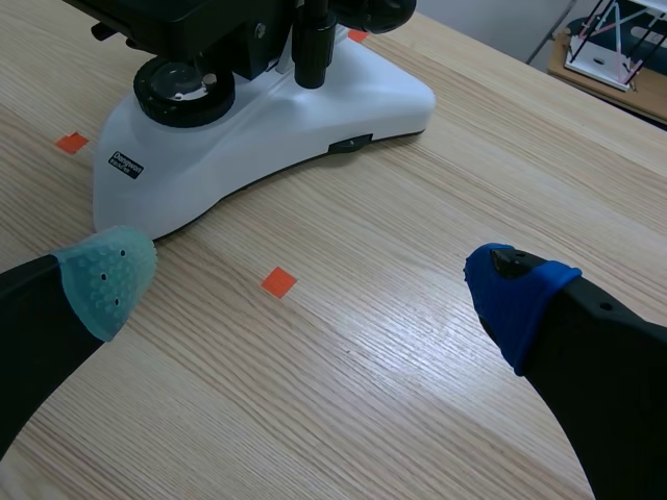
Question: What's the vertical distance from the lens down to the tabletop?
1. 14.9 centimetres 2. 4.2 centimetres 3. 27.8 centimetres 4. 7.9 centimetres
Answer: 3.

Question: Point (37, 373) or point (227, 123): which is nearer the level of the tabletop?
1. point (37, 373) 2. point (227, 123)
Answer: 2.

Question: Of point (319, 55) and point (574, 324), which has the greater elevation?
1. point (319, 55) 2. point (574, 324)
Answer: 2.

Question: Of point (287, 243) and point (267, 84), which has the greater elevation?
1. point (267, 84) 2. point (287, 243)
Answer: 1.

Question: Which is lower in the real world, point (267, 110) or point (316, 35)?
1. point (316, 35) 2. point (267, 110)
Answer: 2.

